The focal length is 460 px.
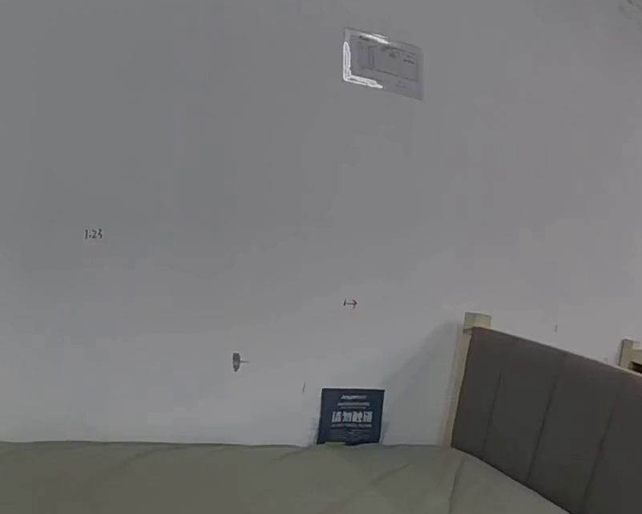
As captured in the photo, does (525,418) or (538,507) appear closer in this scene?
(538,507)

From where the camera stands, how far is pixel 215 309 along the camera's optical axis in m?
1.005

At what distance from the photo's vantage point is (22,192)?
86.8 cm

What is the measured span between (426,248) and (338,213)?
25.3cm

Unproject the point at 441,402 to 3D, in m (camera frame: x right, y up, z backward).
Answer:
(0.343, -0.382, -1.201)

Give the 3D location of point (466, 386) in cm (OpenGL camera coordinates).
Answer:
(37.4, -30.4, -109.4)

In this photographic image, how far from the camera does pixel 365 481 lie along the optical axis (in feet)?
2.650

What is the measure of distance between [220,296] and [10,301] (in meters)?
0.481

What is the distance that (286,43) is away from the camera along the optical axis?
1080 mm

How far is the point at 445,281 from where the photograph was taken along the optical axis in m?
1.204

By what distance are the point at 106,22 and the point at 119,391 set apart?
88.4cm

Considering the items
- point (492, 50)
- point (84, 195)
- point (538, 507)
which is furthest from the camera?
point (492, 50)

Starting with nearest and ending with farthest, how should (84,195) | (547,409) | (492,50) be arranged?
1. (547,409)
2. (84,195)
3. (492,50)

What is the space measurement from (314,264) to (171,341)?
37.7cm

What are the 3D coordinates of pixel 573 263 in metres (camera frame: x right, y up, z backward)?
(0.815, 0.032, -1.372)

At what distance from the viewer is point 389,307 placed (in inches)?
45.26

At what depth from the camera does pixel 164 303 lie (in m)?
0.967

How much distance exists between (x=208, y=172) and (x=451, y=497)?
0.840m

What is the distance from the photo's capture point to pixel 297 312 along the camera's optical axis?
107.0 cm

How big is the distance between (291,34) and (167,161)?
44.8cm

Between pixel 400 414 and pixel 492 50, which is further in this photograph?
pixel 492 50

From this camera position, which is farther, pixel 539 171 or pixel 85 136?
pixel 539 171

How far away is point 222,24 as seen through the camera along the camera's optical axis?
1029 millimetres
